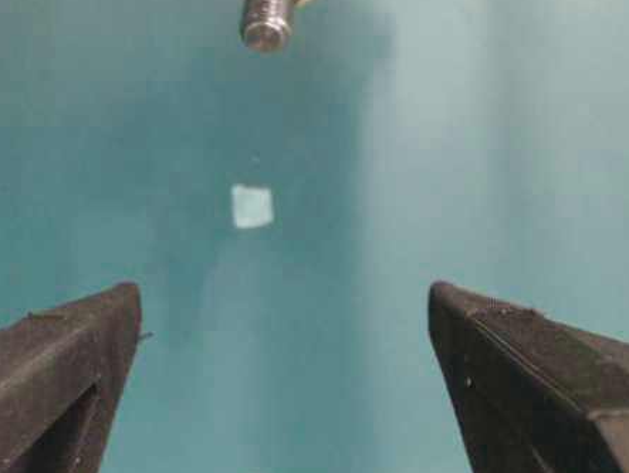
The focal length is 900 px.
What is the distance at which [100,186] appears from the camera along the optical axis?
23.0 centimetres

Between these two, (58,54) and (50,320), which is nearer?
(50,320)

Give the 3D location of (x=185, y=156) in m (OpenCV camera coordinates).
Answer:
(-0.033, -0.020, 0.232)

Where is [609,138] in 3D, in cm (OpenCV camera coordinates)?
(7.7, -2.5, 23.5)

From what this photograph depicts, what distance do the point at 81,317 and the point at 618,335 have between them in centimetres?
14.5

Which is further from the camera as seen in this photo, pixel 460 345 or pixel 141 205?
pixel 141 205

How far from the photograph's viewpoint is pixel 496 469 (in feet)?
0.411

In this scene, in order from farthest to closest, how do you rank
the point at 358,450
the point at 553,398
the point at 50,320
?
the point at 358,450, the point at 50,320, the point at 553,398

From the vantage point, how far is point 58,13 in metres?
0.242

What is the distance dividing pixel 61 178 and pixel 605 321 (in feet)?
0.461

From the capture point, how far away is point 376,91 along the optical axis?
23.8 centimetres

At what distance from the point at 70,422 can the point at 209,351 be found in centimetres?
9.5

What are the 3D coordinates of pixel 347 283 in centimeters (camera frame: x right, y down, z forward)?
(0.8, 1.2, 22.4)

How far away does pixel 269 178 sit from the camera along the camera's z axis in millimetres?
231

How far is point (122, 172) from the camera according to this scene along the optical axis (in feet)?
0.756

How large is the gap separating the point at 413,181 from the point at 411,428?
6.2 cm

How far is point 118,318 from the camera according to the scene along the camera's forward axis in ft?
0.446

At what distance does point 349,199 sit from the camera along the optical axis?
23.0 centimetres

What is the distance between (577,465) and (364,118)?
0.163m

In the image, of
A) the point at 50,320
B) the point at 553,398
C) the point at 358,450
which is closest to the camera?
the point at 553,398

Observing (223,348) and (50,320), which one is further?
(223,348)

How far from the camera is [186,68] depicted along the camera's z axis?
0.238 metres

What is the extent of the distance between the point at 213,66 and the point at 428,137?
5.9cm
